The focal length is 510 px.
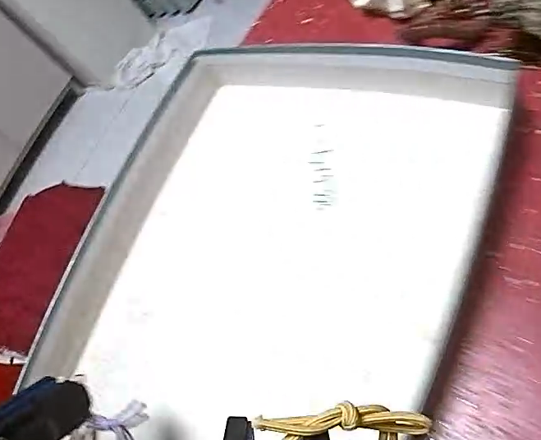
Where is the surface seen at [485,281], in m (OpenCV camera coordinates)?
(0.095, 0.025, 0.208)

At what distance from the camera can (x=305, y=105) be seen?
30.2 cm

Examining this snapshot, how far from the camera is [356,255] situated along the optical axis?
0.237 m

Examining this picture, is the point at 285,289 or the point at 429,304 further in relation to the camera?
the point at 285,289

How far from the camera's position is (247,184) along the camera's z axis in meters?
0.291

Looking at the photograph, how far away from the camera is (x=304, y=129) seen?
0.960 ft

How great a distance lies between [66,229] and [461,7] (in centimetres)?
66.5

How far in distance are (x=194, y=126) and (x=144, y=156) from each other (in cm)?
4.4

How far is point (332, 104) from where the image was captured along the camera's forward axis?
29.2 cm

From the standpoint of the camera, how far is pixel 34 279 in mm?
744

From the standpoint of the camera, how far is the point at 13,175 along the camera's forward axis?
155.8 cm

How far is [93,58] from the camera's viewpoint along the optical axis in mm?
1463

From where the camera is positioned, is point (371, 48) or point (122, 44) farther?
point (122, 44)

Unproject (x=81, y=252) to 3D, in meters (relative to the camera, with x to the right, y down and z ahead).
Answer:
(-0.111, 0.016, 0.284)

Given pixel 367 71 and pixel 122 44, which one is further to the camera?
pixel 122 44

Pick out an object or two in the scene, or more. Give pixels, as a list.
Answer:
- yellow knotted cord [342, 419]

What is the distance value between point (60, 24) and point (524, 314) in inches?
58.85

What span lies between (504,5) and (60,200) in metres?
0.749
